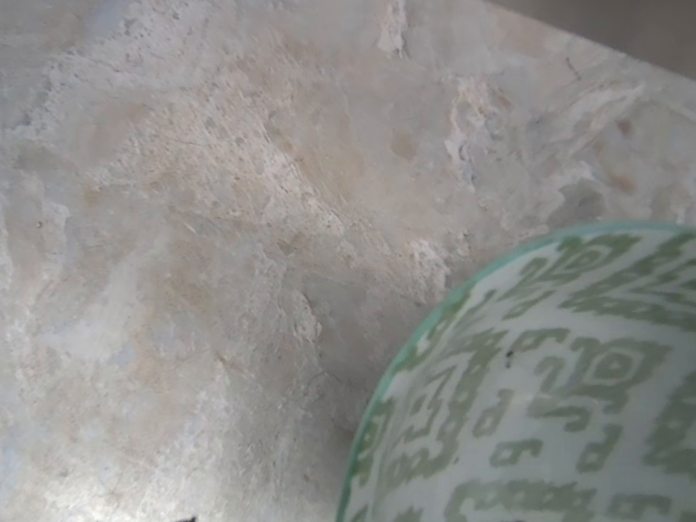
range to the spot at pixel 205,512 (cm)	13.6
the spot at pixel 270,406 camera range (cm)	14.0
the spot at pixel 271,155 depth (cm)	14.8
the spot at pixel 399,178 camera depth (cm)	14.8
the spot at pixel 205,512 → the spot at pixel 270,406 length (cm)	3.4
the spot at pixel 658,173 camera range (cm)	15.0
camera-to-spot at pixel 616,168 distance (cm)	15.0
